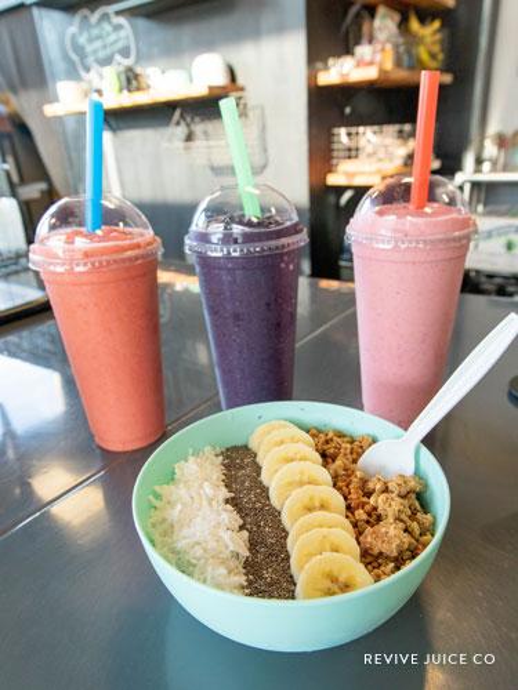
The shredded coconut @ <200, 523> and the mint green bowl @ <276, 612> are 8.9 centimeters apart.
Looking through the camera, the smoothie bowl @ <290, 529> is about 40.8 centimeters away.
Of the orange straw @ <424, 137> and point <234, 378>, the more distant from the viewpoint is point <234, 378>.
